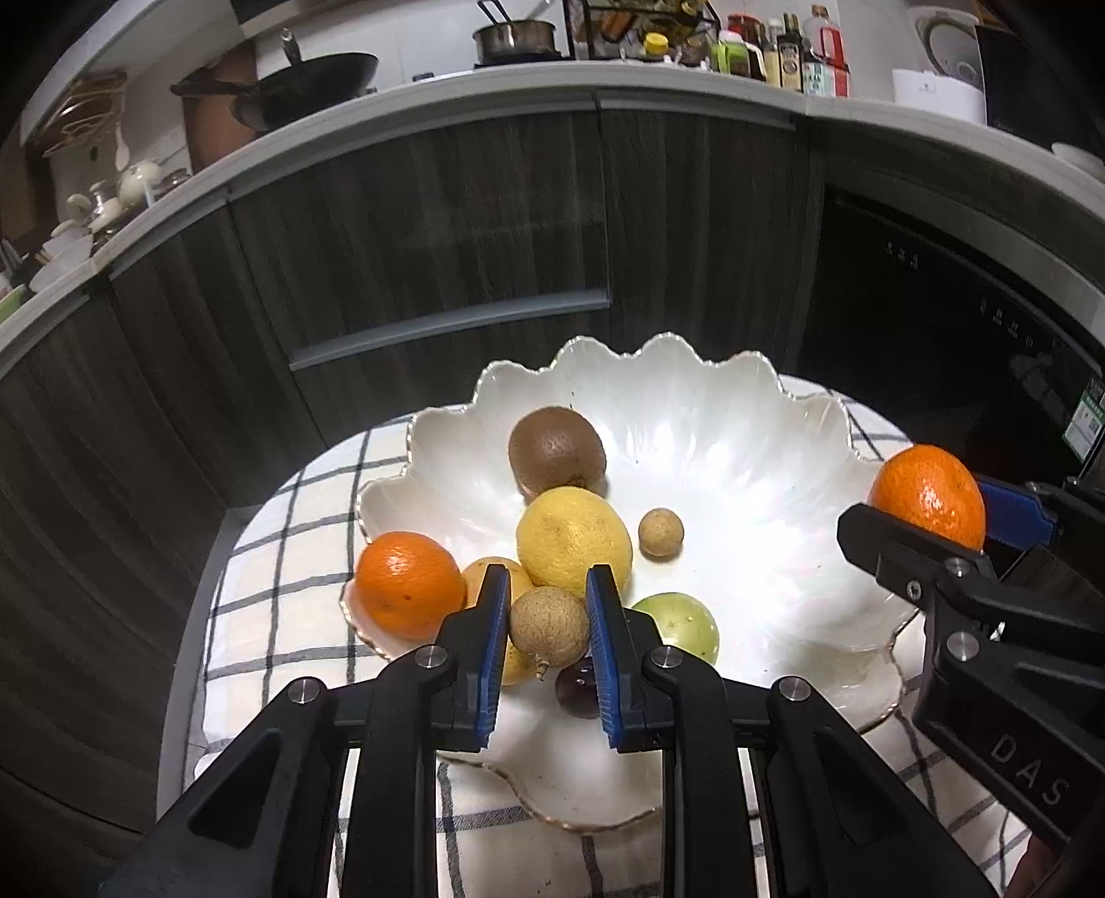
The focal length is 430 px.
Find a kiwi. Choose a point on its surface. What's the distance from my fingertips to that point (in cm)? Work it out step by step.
Where the fingertips would meet: pixel (546, 579), depth ≈ 13.1 cm
Kiwi: pixel (556, 450), depth ≈ 23.7 cm
Forward = object depth - fingertip depth = 23.7 - 13.1 = 10.6 cm
Right of the fingertips ≈ 0.5 cm
Down from the fingertips ≈ -4.5 cm
Straight-line distance = √(forward² + right² + down²) = √(10.6² + 0.5² + (-4.5)²) = 11.5 cm
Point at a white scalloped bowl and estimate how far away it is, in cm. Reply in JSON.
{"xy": [760, 442], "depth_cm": 25.3}
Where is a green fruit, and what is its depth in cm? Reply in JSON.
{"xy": [681, 625], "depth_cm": 15.7}
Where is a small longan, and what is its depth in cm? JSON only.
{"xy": [661, 532], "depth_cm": 22.0}
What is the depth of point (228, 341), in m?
0.599
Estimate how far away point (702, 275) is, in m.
0.657
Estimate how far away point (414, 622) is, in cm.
15.7
